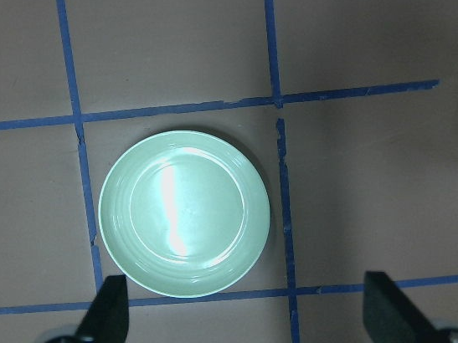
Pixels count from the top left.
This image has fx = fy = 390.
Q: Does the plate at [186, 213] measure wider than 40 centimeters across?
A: No.
